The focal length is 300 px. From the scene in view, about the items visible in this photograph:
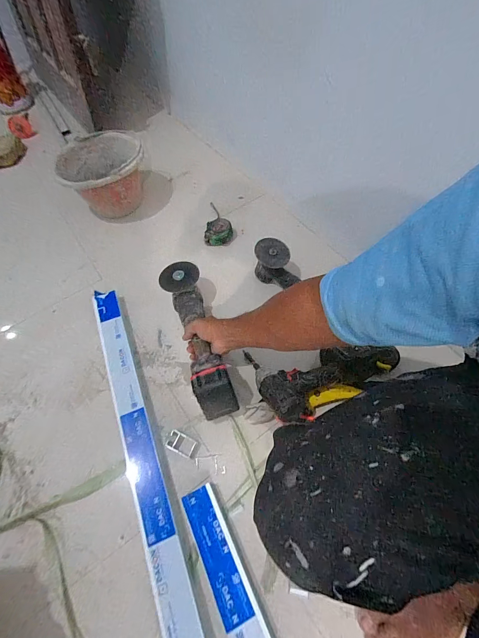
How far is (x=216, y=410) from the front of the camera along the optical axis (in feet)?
1.98

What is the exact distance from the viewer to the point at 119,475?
0.59 meters

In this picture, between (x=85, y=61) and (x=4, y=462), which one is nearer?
(x=4, y=462)

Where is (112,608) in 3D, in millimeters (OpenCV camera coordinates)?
(-215, 489, 501)

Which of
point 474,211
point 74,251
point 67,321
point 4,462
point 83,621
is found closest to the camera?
point 474,211

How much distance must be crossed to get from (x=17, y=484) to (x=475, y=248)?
2.670 feet

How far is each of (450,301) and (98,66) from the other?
1.33 m

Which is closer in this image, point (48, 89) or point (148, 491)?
point (148, 491)

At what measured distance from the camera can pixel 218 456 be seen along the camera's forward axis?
0.61m

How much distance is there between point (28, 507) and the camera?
22.25 inches

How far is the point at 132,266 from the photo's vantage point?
2.861ft

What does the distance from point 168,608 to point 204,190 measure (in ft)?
3.40

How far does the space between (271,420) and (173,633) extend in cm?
36.6

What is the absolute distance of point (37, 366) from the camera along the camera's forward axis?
712mm

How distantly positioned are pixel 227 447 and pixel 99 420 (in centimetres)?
28.7

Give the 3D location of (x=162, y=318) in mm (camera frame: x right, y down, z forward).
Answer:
(-202, -2, 782)

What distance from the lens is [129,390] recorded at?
64.3cm

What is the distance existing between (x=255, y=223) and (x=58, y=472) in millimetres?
842

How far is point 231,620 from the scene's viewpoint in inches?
18.31

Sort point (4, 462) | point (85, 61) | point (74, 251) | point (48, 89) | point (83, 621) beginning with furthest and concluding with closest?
1. point (48, 89)
2. point (85, 61)
3. point (74, 251)
4. point (4, 462)
5. point (83, 621)

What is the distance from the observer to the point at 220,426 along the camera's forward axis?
2.132 feet

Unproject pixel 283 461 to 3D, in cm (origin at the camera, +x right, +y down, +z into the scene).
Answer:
(4.0, 13.2, 27.6)

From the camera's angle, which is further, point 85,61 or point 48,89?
point 48,89
